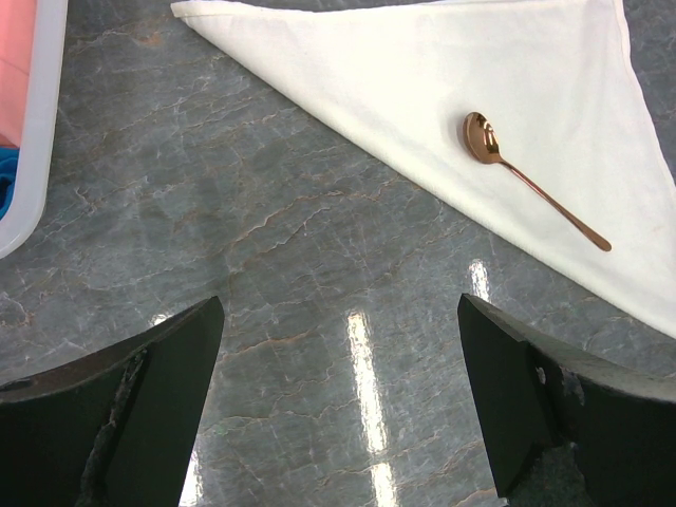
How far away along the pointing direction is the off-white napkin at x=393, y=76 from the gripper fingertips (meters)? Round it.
It's 0.29 m.
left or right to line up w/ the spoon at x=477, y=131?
Right.
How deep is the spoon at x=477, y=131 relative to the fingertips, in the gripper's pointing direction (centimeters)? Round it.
25 cm or so.
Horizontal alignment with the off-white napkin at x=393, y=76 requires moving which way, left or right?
My answer: right.
